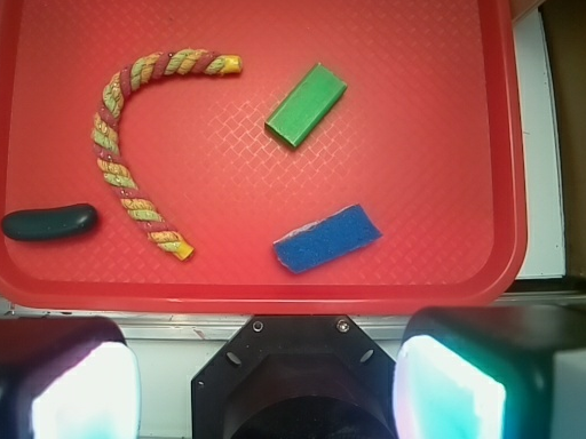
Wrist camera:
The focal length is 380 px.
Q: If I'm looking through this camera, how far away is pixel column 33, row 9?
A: I'd estimate 276 millimeters.
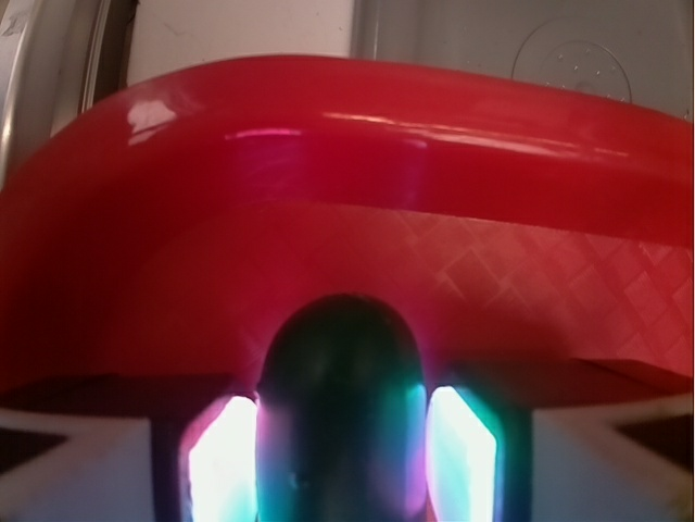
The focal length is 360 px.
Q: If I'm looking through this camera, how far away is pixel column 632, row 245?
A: I'd estimate 65 millimeters.
